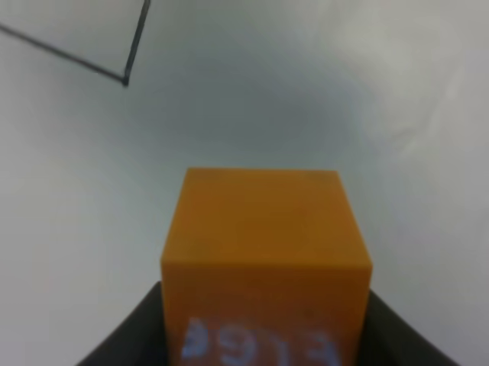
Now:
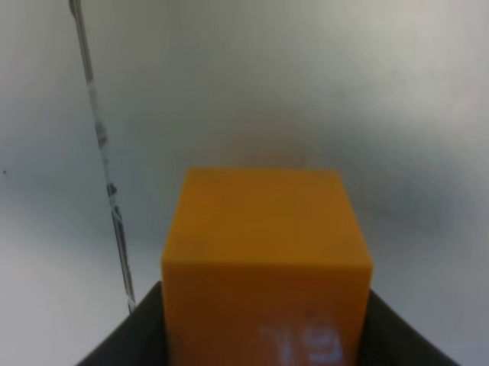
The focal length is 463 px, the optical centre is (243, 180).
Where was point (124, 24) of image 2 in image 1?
out of view
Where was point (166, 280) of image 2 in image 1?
on the gripper
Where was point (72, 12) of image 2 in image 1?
out of view
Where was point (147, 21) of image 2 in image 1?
out of view
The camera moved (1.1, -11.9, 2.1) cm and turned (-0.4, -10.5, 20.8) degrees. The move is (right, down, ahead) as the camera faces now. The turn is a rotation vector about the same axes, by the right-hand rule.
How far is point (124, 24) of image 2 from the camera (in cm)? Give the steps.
Match in image 1: out of view, so can't triangulate
Estimated depth ≈ 13.5 cm
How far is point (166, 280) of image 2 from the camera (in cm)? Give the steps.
Match in image 1: it moves with the camera, so can't triangulate
Estimated depth ≈ 9.1 cm
